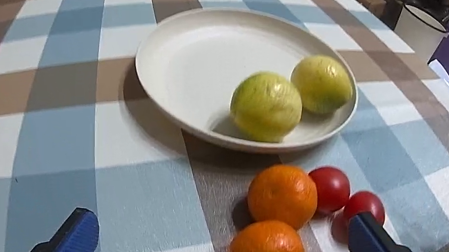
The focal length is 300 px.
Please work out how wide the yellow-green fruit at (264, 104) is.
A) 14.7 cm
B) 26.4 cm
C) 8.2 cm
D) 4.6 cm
D) 4.6 cm
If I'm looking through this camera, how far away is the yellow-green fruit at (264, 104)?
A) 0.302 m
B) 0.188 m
B) 0.188 m
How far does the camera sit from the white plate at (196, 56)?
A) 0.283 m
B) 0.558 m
A) 0.283 m
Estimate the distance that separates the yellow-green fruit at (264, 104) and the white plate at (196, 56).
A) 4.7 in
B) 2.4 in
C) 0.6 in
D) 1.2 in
A) 4.7 in
